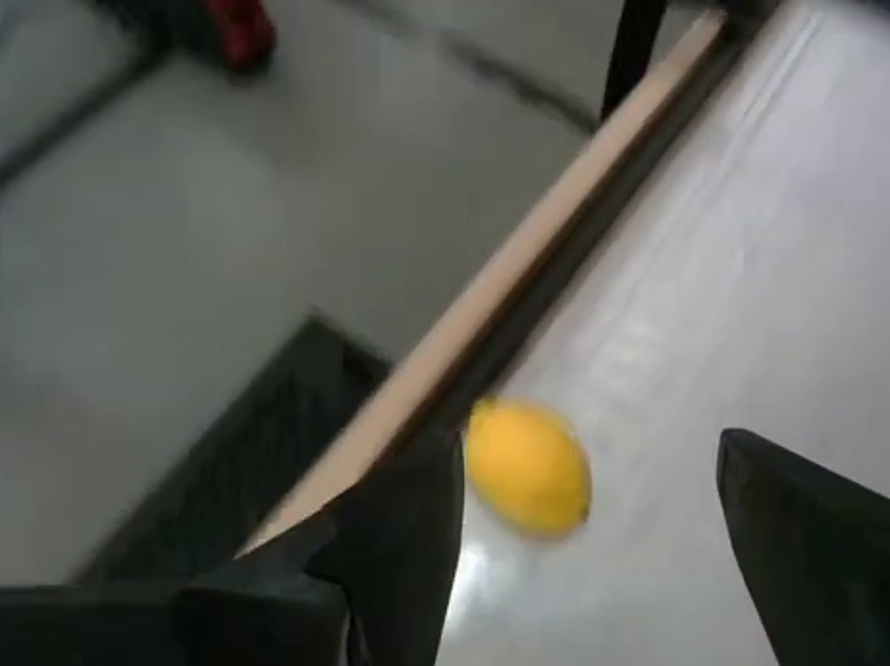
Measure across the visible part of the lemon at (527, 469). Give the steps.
Physical span ~ 5.9 cm
Endpoints: (527, 403), (527, 532)
Span in pixels = 532 - 403 = 129 px
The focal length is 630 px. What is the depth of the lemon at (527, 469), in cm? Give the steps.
Distance = focal length * physical span / span in pixels = 630 * 5.9 / 129 = 28.8 cm
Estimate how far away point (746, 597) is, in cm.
30.3
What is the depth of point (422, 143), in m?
1.473
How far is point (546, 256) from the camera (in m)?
0.359
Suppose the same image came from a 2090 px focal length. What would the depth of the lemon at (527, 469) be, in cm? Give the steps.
Distance = focal length * physical span / span in pixels = 2090 * 5.9 / 129 = 95.6 cm
